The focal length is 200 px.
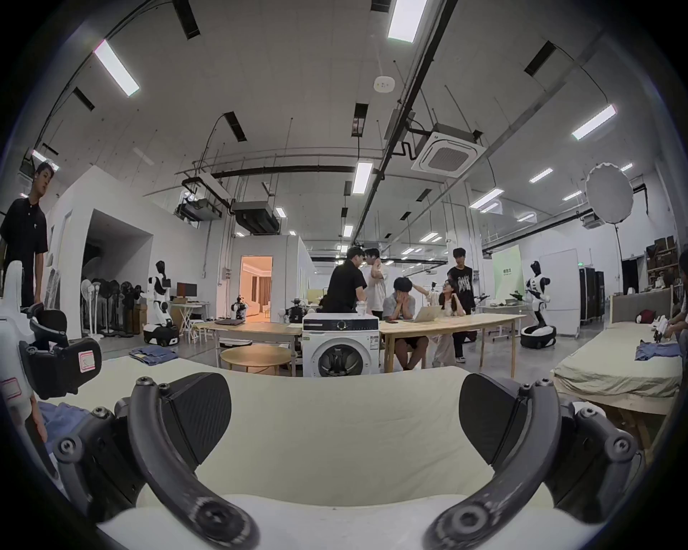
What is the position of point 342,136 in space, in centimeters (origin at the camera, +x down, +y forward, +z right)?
(-383.5, 478.7, -3.3)

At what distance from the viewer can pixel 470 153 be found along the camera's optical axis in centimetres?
257.6

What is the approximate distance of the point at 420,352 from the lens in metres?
2.09

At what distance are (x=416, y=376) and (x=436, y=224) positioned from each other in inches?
328.15

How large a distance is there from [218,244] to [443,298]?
6270 mm

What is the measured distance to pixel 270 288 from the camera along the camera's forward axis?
659.0 cm

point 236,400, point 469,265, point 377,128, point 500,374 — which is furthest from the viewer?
point 469,265

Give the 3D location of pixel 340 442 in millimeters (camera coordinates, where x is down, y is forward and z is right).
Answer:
(473, 450, -10)

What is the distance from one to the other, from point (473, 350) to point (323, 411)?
364.9 cm

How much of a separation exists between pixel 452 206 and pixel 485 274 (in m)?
2.64

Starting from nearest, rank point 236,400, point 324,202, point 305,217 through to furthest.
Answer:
point 236,400, point 324,202, point 305,217

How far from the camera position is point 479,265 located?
6009 mm

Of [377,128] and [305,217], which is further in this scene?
[305,217]

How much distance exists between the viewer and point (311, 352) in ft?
4.80

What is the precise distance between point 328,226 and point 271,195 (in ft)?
10.79

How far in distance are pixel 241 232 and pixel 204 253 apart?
1.61 metres

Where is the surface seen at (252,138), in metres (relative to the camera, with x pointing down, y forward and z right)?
(-3.883, 4.562, -2.584)

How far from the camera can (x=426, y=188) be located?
7.26 m

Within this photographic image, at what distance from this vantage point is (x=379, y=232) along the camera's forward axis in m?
10.33

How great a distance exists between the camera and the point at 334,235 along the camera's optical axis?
978.2 centimetres

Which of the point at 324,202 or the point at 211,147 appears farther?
the point at 324,202

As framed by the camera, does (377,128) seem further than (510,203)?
No

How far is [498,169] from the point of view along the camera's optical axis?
4953 mm
